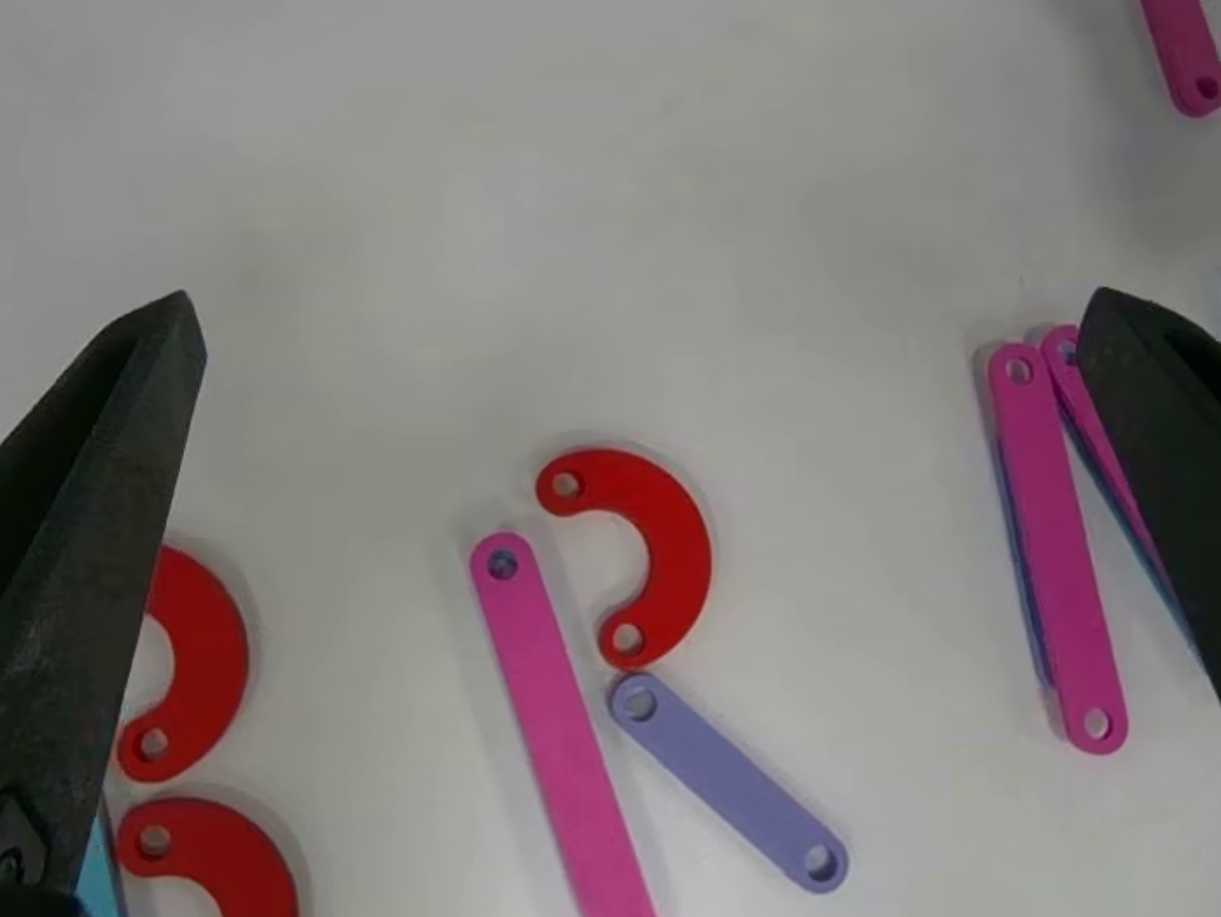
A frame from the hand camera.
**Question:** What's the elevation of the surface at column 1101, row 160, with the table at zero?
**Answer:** 0.0 centimeters.

